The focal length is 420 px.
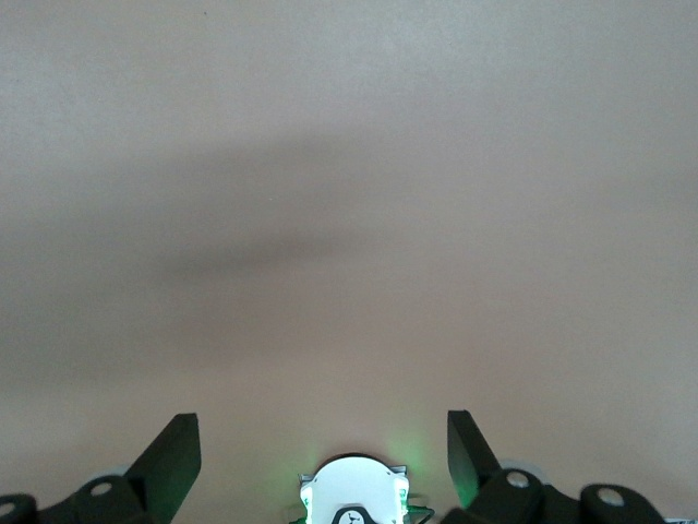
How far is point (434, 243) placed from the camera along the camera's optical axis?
0.568 meters

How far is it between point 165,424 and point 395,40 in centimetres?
66.3

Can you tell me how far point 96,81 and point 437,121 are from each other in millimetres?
400

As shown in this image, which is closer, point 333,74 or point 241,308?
point 333,74

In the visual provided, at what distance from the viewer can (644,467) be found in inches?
29.20

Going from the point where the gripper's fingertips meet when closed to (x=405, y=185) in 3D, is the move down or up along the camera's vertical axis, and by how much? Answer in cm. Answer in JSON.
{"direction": "up", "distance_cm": 15.9}

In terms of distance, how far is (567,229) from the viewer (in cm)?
56.1

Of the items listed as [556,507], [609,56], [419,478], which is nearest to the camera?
[556,507]

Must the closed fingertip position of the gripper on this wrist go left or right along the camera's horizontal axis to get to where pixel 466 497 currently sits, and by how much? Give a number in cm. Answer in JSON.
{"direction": "right", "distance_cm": 4.4}

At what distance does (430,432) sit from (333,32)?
1.997 feet

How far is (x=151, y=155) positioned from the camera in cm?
51.7

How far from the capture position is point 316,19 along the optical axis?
0.460 metres

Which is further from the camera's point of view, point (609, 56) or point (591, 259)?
point (591, 259)

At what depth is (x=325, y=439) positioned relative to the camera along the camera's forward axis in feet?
2.323

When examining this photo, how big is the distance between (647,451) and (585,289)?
1.193 feet

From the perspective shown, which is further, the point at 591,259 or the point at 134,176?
the point at 591,259

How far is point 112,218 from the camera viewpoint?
1.802 feet

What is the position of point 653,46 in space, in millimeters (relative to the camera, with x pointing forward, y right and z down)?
(474, 342, -246)

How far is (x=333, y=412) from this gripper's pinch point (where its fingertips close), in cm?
55.1

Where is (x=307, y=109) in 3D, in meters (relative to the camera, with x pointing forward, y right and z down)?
(0.498, -0.053, -0.182)

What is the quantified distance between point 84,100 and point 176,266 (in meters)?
0.226

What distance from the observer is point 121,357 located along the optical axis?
638 mm

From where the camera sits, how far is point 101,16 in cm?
45.7

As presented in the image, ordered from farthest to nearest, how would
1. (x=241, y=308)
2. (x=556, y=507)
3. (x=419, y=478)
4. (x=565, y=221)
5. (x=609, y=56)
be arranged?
1. (x=419, y=478)
2. (x=241, y=308)
3. (x=565, y=221)
4. (x=609, y=56)
5. (x=556, y=507)

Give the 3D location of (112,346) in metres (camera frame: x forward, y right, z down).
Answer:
(0.629, -0.359, 0.124)

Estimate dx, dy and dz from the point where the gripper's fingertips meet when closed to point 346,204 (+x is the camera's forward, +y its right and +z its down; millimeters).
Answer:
(381, 4, -136)

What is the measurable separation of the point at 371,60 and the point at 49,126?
391 mm
